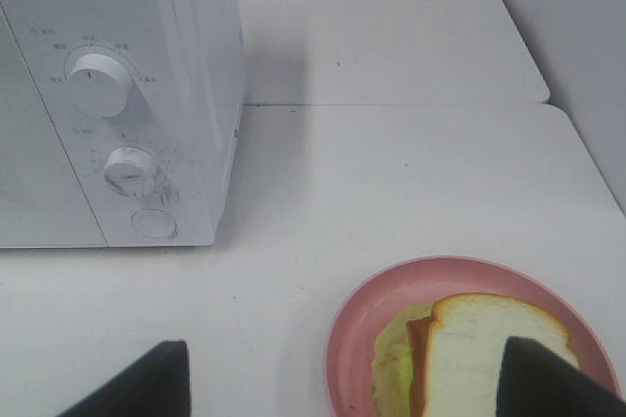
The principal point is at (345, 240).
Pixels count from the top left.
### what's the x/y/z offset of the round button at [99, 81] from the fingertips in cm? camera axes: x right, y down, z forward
(-15.4, -13.0, 22.0)

